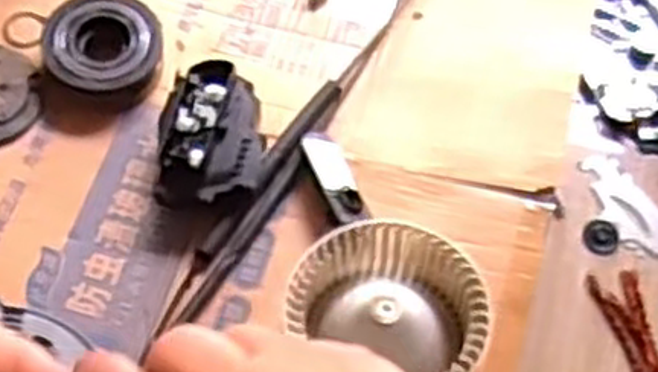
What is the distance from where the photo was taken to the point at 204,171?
0.834 m

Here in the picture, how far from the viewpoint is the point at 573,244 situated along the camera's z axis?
0.898m

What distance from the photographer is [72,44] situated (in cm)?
91.3

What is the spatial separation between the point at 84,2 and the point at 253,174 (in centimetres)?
23.6

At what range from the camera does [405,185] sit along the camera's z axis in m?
0.884

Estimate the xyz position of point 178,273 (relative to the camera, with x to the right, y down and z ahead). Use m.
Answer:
(-0.120, 0.070, 0.842)

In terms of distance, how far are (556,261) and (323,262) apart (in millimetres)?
216

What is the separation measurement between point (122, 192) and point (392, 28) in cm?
29.3

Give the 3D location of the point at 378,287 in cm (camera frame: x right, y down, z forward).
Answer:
(3.6, 7.5, 78.7)

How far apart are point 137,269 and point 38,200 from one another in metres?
0.110

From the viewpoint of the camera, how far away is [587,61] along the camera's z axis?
96.7cm

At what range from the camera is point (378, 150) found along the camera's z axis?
3.006ft

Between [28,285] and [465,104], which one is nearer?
[28,285]

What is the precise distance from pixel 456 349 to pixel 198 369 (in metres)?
0.487

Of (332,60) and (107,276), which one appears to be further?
(332,60)

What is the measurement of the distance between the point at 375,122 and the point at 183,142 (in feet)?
0.592

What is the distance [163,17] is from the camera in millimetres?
981

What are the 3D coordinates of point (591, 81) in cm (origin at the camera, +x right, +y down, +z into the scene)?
(22.9, -9.1, 97.0)

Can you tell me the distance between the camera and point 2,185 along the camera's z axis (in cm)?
87.4

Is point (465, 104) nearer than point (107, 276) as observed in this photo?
No

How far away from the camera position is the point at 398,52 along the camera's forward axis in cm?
97.4
